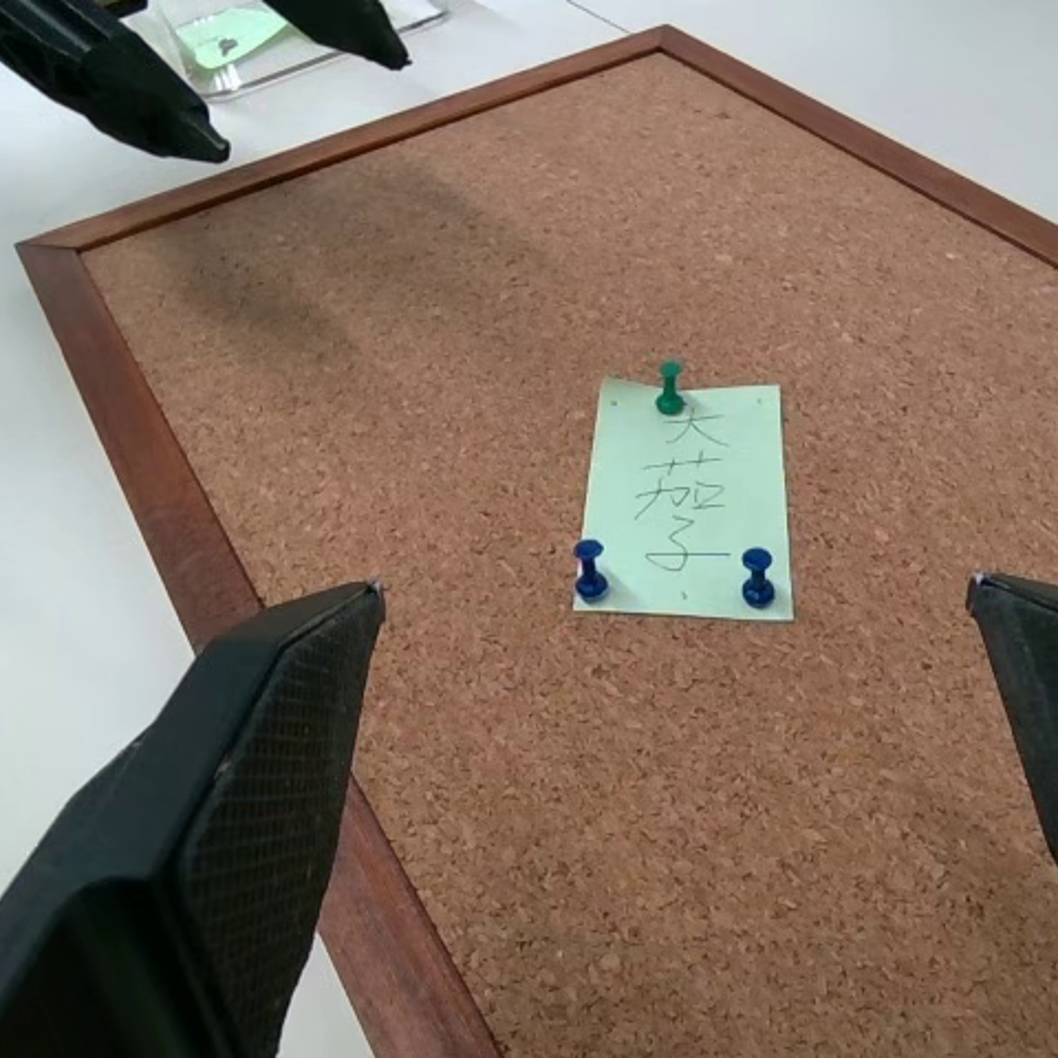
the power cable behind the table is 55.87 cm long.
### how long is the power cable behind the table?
the power cable is 55.87 cm long.

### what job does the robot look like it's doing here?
pinning a note to a cork board

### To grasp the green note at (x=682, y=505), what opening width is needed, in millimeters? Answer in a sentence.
A gripper closing on the green note at (x=682, y=505) needs an opening of about 50 millimeters.

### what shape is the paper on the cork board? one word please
rectangular

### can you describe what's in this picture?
a cork board with a reddish-brown wooden frame lies on a white surface, with a pale green paper pinned to it by one green and two blue push pins. the paper has handwritten characters on it. black gripper fingers reach in from the sides, and another dark gripper and a clear container are at the top left.

